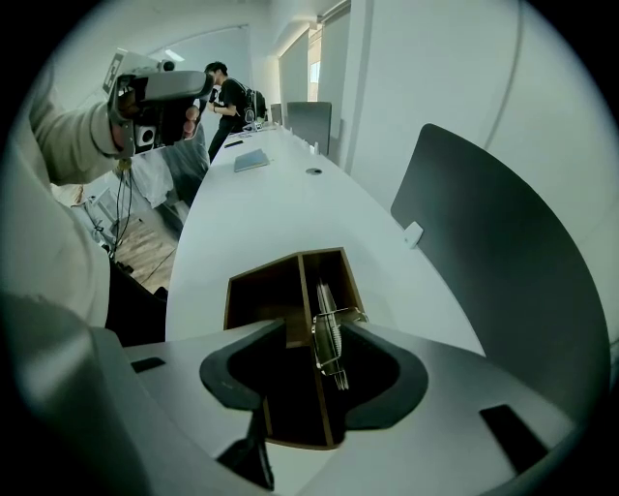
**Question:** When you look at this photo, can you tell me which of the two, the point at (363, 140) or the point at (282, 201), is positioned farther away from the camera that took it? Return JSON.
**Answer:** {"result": "point at (363, 140)"}

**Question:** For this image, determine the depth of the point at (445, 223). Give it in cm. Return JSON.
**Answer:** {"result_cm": 22.4}

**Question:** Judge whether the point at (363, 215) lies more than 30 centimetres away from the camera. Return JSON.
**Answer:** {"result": true}

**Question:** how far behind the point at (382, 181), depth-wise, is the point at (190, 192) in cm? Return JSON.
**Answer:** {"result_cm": 10.9}

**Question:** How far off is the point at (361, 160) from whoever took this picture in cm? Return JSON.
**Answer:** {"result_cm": 55.0}

